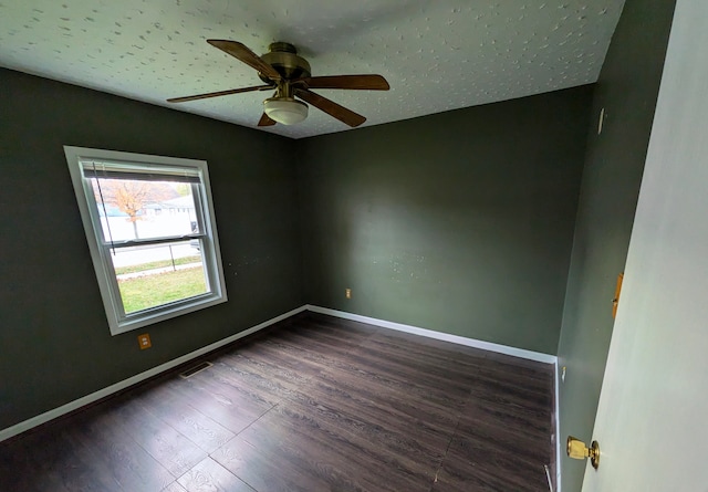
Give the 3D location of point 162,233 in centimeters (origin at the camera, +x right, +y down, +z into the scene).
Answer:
(-172, -11, 239)

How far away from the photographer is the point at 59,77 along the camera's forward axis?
5.76 ft

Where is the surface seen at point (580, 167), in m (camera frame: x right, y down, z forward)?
(1.76, -0.61, 2.07)

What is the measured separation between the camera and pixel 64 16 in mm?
1188

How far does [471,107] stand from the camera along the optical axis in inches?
95.8

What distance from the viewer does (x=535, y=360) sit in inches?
97.0

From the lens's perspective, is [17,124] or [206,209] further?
[206,209]

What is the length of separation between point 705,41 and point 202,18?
5.40 feet

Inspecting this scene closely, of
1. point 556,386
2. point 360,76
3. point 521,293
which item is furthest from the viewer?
point 521,293

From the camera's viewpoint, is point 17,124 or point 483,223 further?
point 483,223

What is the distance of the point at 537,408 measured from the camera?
1907 mm

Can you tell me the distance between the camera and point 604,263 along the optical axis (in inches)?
38.9

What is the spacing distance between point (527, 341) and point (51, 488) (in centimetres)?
345

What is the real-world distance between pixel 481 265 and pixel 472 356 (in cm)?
88

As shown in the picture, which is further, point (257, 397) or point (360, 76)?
point (257, 397)

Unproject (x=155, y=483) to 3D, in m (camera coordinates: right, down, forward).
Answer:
(-1.08, 1.30, 1.45)

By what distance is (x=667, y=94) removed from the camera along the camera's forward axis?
1.50 feet

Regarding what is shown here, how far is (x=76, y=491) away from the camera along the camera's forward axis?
56.1 inches

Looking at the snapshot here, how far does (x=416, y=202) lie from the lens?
111 inches

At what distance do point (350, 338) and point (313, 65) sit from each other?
2551 millimetres

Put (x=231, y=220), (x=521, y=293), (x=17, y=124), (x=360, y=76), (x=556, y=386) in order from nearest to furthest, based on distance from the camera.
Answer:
(x=360, y=76), (x=17, y=124), (x=556, y=386), (x=521, y=293), (x=231, y=220)

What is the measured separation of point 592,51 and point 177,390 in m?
3.71

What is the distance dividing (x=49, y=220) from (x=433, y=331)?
10.9 feet
